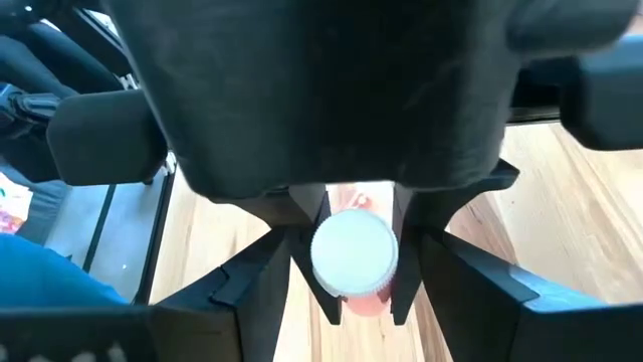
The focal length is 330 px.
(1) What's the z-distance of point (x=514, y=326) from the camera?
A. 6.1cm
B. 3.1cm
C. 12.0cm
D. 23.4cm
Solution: A
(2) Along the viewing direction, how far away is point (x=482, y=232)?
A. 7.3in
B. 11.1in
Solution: B
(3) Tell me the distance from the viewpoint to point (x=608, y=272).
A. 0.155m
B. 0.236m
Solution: B
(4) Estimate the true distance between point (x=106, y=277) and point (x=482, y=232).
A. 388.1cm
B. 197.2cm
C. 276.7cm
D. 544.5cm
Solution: B
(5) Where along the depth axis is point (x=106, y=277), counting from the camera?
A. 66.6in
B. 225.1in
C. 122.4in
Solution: A
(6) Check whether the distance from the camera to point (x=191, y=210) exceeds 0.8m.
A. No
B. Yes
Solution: A
